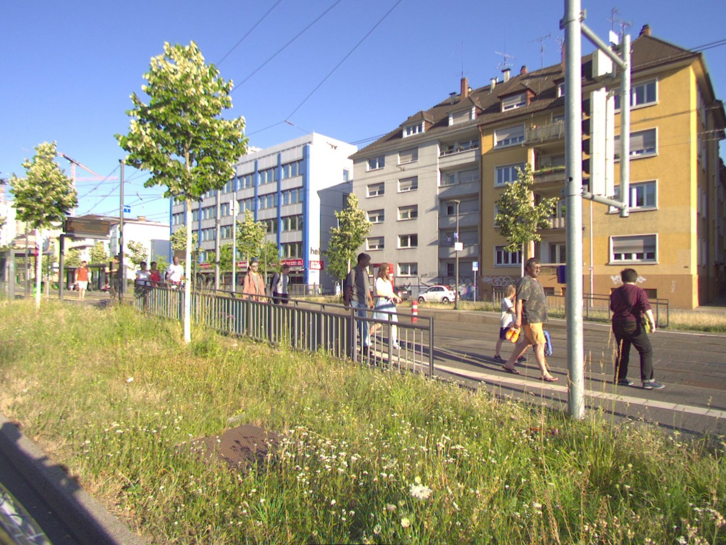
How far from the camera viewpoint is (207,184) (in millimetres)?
7951

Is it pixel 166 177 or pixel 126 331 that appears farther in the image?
pixel 126 331

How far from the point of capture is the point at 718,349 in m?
9.82

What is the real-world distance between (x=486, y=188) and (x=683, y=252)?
15.6 m

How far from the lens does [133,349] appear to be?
7822 millimetres

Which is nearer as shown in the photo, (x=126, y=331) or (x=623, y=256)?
(x=126, y=331)

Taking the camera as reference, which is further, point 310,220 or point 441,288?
point 310,220

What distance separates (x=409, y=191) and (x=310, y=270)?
1687 cm

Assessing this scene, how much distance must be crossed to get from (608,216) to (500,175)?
403 inches

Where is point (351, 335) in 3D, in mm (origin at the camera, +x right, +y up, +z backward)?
(-179, -945, -6966)

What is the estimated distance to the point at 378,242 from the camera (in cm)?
4729

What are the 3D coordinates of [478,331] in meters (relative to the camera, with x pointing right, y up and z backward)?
(3.42, -1.70, -13.42)

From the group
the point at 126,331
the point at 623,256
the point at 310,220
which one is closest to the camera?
the point at 126,331

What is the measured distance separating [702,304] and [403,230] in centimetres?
2435

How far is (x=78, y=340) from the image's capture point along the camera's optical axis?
29.9 ft

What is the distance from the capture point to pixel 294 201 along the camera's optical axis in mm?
59877

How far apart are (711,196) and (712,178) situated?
1398 millimetres

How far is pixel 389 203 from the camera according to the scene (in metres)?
46.1

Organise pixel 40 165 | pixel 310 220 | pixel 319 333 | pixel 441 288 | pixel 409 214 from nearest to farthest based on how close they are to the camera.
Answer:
pixel 319 333 < pixel 40 165 < pixel 441 288 < pixel 409 214 < pixel 310 220

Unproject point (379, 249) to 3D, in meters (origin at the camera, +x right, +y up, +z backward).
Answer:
(1.95, 2.59, -52.60)

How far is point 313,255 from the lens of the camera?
55.3m

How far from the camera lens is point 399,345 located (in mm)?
8770

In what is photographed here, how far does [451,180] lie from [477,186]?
5.08m
